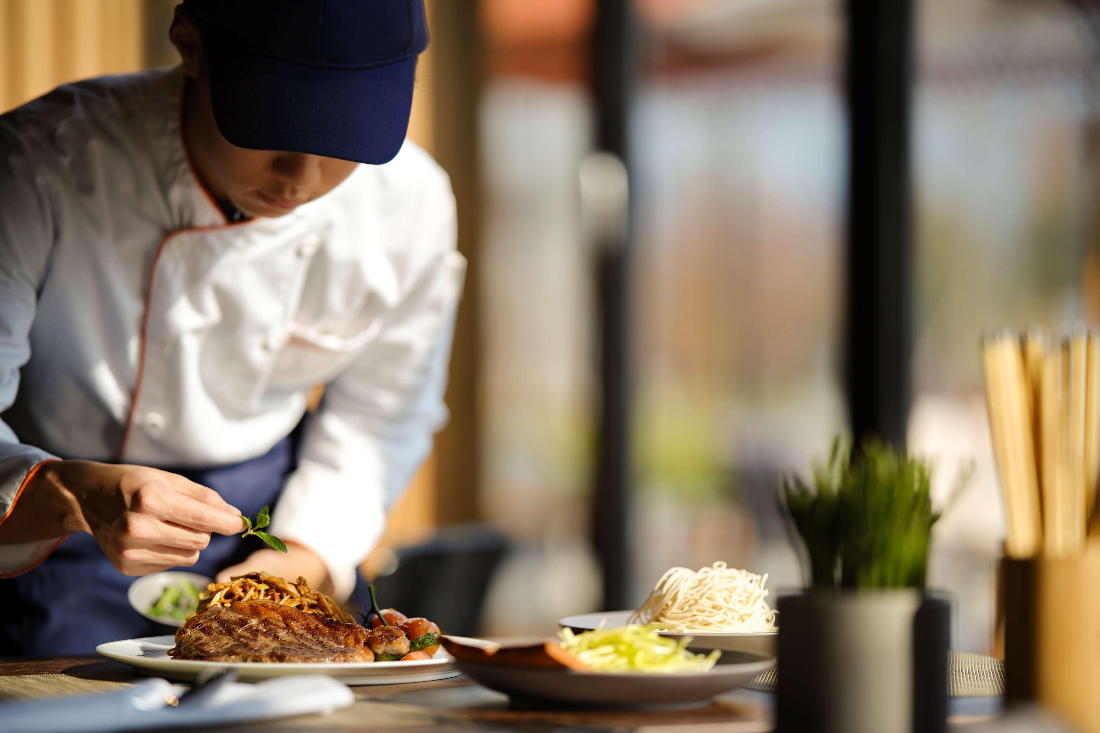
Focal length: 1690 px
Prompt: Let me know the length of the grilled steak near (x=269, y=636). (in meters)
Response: About 0.14m.

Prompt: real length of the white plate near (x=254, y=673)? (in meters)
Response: About 0.29m.

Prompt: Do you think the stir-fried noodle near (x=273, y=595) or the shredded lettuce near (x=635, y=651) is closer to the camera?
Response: The shredded lettuce.

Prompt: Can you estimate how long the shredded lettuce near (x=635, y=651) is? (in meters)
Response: About 0.11m.

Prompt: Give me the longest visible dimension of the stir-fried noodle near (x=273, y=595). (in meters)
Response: About 0.12m.

